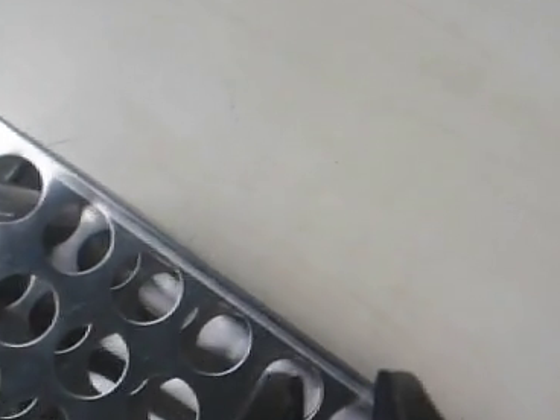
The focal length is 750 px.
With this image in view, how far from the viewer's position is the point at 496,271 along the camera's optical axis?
0.311m

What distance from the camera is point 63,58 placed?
345mm

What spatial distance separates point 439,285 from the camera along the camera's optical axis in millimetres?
311

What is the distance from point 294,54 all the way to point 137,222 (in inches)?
5.47

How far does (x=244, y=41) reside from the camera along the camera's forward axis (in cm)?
34.4

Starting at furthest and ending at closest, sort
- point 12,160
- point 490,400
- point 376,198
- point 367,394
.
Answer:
point 376,198
point 490,400
point 12,160
point 367,394

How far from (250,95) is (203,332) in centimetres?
14.2

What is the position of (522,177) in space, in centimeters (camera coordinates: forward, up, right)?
(32.1, 1.4, 10.6)

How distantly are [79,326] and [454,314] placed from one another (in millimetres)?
154

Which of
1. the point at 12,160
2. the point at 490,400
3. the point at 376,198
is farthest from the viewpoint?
the point at 376,198

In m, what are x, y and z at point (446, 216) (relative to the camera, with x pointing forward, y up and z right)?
(0.318, -0.003, 0.072)

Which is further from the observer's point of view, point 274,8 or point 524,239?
point 274,8

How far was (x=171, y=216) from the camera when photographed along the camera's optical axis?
0.324 m

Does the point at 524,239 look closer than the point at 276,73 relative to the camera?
Yes

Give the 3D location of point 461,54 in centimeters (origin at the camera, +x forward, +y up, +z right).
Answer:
(33.7, 7.1, 8.3)

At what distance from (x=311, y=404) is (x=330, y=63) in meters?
0.173

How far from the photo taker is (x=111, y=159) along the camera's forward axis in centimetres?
33.2

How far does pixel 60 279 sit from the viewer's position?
0.229 m

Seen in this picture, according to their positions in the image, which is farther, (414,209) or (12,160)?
(414,209)

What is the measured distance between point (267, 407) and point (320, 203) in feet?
0.735

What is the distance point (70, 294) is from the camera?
0.228 meters

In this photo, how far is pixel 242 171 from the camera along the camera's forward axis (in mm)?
328

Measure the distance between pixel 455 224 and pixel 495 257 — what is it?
0.022 meters
